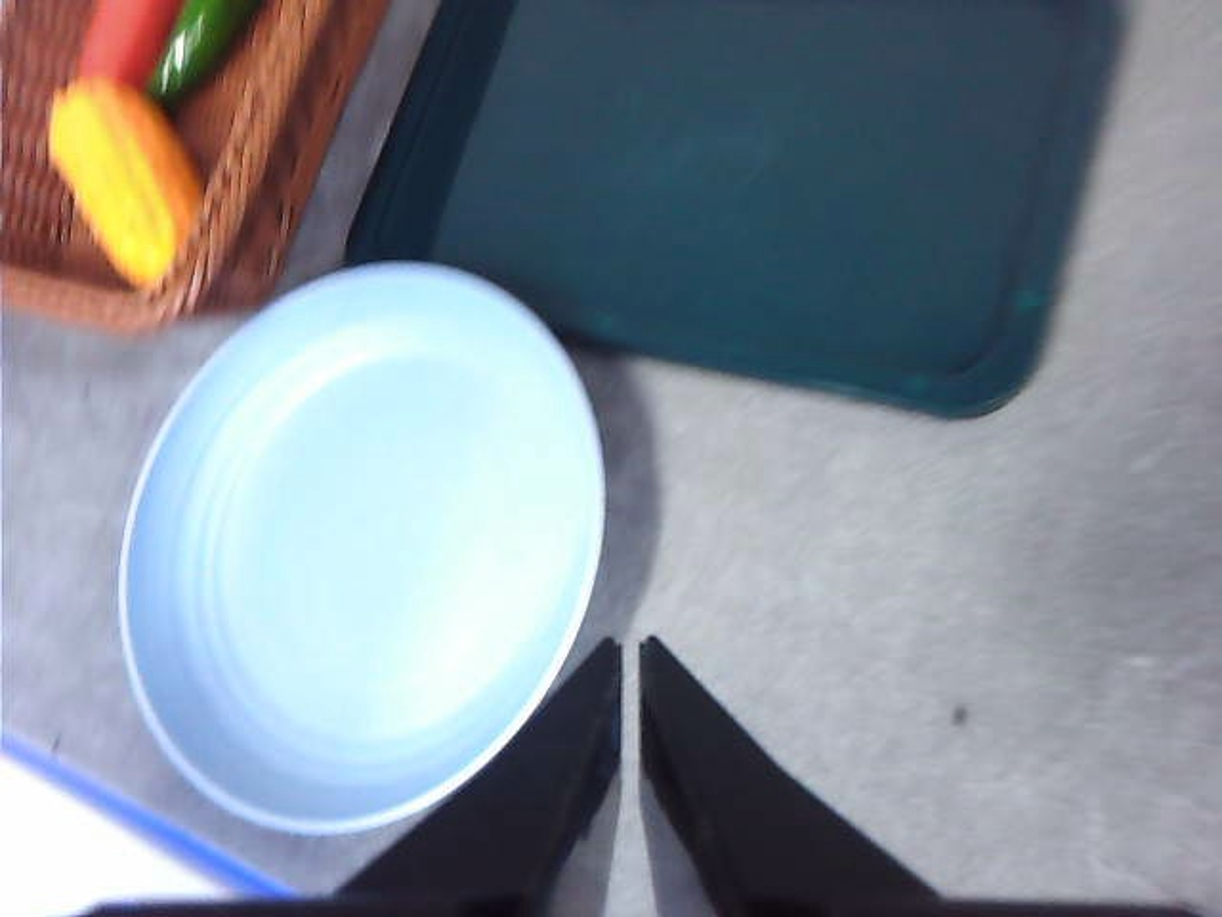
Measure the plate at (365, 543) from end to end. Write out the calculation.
Real size ~ 19.3 cm
Endpoints: (229, 810), (491, 286)
Apparent size = sqrt((491 - 229)**2 + (810 - 286)**2) = 586 px
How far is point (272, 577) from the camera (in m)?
0.337
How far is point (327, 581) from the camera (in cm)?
32.7
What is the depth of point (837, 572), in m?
0.264
